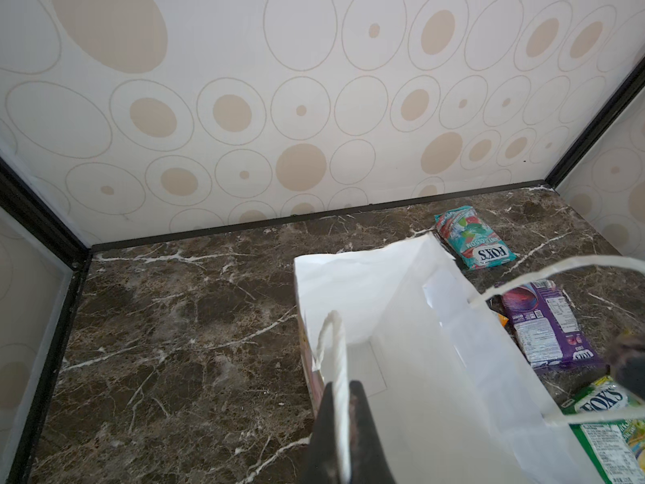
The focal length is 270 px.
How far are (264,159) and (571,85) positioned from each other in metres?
0.684

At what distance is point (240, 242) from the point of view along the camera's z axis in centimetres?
55.5

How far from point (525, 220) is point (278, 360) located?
653 millimetres

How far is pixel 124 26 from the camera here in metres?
0.343

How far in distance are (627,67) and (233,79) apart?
838 mm

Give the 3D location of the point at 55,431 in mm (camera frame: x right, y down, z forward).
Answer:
(-334, 223, 366)

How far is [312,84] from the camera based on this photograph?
0.442 m

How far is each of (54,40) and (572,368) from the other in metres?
0.852

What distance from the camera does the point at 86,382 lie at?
0.399m

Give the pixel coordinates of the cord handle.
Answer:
[336, 348]

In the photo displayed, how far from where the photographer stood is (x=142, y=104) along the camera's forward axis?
40.7 cm

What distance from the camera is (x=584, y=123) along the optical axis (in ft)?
2.131

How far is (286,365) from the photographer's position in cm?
41.9

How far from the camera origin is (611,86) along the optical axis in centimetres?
58.1

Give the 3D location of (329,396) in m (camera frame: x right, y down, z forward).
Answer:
(0.002, 0.045, 0.083)

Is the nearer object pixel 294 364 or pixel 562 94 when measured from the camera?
pixel 294 364

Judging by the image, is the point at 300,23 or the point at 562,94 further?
the point at 562,94

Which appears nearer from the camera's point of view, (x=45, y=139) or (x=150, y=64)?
(x=150, y=64)
